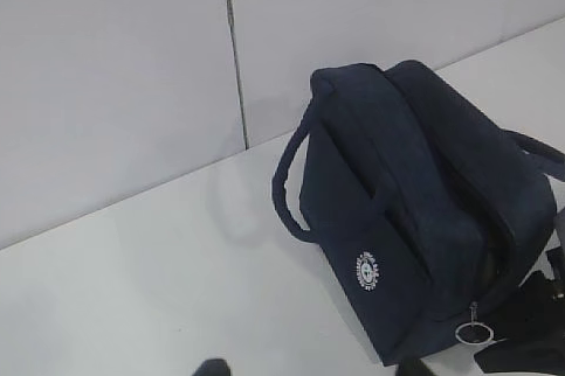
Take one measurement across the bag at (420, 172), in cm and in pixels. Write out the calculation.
Physical size ~ 19.9 cm
Edge pixels: (345, 292), (466, 101)
Size in pixels = sqrt((466 - 345)**2 + (292 - 101)**2) = 226 px
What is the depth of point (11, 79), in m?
0.458
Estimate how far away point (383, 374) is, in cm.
51.0
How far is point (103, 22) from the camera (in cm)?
46.2
